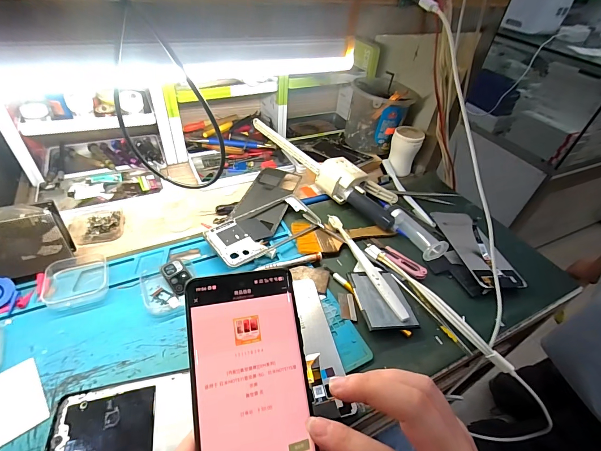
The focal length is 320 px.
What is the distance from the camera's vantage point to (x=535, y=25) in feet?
3.247

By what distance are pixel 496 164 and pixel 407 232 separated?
2.799 feet

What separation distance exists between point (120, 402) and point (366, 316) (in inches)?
10.13

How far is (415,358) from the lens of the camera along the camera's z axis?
0.349 metres

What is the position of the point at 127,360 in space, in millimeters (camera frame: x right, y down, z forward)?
(-176, 136, 322)

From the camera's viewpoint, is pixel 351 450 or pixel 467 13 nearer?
pixel 351 450

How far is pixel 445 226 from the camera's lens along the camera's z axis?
1.666 feet

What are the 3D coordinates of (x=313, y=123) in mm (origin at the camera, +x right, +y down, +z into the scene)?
(30, -238, 743)

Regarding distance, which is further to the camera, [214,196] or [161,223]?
[214,196]

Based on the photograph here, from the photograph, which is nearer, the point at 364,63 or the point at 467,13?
the point at 467,13

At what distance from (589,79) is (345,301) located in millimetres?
994

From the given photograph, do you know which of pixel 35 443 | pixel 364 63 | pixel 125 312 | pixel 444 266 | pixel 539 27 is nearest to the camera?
pixel 35 443

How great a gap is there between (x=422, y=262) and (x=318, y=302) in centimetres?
16.9

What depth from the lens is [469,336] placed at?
0.363 m

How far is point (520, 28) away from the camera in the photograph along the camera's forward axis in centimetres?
100.8

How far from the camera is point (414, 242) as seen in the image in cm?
47.2

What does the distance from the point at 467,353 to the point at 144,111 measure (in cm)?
57.6

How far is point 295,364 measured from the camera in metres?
0.224

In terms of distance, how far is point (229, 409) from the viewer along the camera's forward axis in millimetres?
203

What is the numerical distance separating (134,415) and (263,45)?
1.270ft

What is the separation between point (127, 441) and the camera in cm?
26.6

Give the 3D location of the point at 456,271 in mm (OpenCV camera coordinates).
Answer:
(218, 64, 443)

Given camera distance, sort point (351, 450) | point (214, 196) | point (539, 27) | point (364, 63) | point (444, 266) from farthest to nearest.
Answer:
point (539, 27)
point (364, 63)
point (214, 196)
point (444, 266)
point (351, 450)
